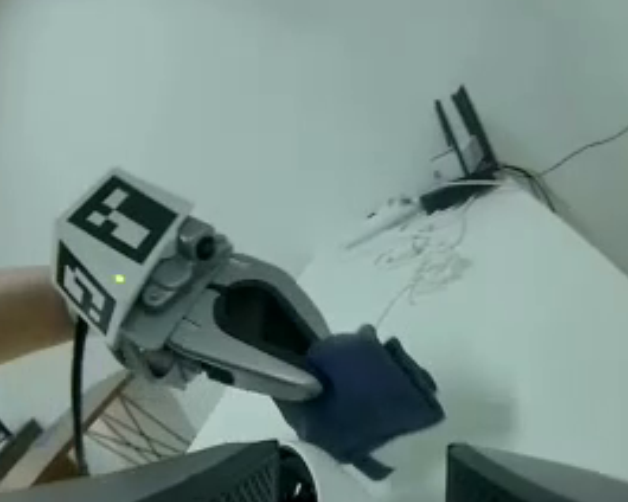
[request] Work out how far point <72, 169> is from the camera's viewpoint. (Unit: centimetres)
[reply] 125.9
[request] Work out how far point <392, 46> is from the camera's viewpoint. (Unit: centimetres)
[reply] 88.5
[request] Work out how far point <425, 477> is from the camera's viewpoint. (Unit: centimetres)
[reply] 23.6
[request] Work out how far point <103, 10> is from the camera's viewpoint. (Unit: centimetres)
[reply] 101.2
